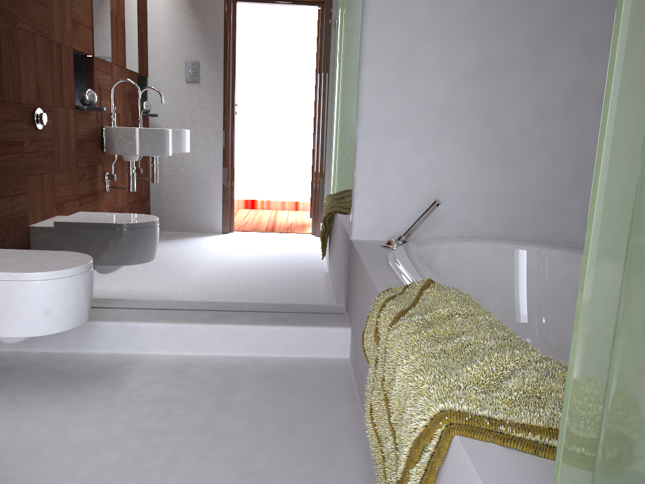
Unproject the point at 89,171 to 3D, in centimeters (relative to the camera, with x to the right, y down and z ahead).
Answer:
(-92, -28, 222)

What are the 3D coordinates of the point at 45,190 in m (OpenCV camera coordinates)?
(-1.10, -0.21, 2.22)

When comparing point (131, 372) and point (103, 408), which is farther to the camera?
point (131, 372)

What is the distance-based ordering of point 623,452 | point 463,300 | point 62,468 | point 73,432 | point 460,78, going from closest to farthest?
1. point 623,452
2. point 463,300
3. point 62,468
4. point 73,432
5. point 460,78

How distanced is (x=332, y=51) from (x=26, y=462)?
171 centimetres

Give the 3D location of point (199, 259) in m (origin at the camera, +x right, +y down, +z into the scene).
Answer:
(-0.51, 0.07, 2.31)

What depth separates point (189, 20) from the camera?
2128 mm

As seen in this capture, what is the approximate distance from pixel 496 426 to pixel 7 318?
1.48 meters

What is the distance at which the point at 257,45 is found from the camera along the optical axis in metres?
2.16

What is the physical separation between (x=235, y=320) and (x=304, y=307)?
30 centimetres

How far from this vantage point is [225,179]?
225 centimetres

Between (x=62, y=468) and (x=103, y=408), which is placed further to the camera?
(x=103, y=408)

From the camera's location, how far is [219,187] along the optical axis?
2.25 metres

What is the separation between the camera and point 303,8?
7.02ft

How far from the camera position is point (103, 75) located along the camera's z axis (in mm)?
2149

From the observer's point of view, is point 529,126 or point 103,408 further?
point 529,126

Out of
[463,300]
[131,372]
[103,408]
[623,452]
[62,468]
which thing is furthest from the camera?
[131,372]

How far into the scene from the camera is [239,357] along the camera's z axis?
86.8 inches

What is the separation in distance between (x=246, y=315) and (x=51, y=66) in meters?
1.23

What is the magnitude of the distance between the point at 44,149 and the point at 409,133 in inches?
57.0

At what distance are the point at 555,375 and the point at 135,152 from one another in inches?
71.5

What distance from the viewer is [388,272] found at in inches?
70.8

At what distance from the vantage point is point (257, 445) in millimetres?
1593
